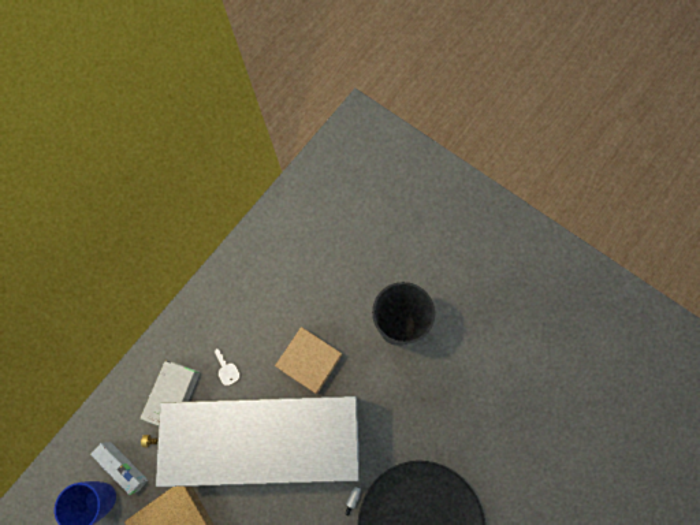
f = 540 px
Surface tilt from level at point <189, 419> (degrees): 0
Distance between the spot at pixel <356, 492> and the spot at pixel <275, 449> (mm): 148
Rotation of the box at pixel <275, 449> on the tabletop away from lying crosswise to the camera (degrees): 2
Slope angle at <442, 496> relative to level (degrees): 0
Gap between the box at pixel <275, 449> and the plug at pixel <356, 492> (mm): 21
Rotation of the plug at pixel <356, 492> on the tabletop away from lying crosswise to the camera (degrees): 66
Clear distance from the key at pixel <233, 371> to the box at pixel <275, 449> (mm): 21
